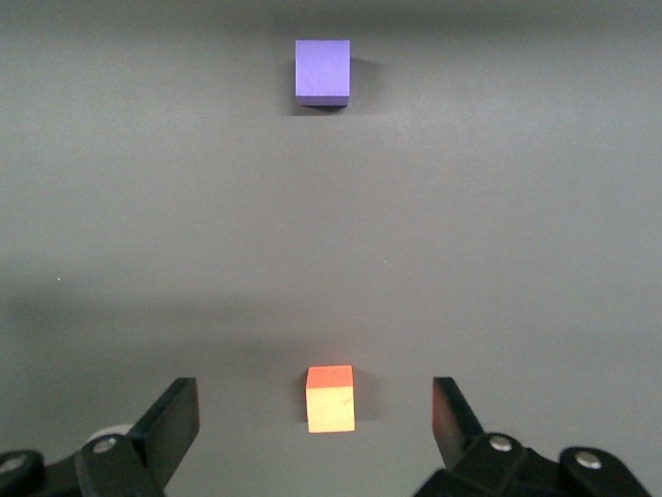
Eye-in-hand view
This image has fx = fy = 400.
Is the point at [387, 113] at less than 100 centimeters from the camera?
yes
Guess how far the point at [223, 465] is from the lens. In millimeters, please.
595 millimeters
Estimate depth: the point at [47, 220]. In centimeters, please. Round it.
54 centimeters
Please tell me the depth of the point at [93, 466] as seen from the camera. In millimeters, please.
99 millimeters
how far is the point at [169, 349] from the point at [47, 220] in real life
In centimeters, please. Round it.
24 centimeters
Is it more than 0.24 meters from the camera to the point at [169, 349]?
yes
